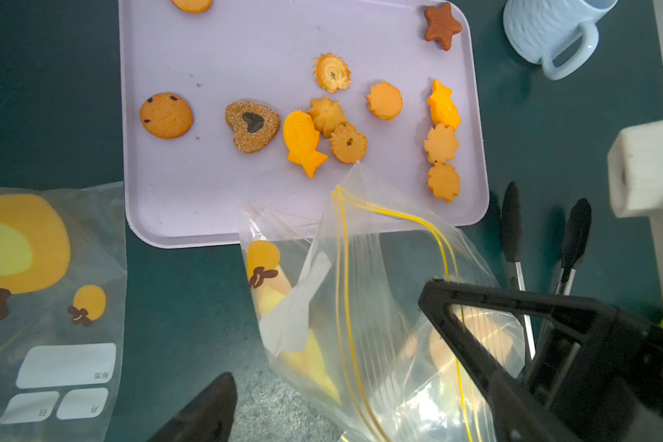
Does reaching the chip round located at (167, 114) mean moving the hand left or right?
From what I can see, left.
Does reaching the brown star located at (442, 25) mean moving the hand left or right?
From what I can see, right.
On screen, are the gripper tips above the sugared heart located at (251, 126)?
No.
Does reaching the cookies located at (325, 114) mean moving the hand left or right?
From what I can see, left.
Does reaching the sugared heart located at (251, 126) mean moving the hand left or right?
From what I can see, left.
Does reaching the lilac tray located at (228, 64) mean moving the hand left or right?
From what I can see, left.
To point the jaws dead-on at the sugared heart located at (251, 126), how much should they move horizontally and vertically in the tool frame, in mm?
The gripper should go 110 millimeters to the left and 56 millimeters up.
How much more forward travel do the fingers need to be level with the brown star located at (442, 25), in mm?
The brown star located at (442, 25): 347 millimeters.
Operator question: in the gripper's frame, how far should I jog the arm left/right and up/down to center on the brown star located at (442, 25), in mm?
The sideways and vertical offset from the gripper's axis to the brown star located at (442, 25) is 99 millimeters to the right and 152 millimeters up.
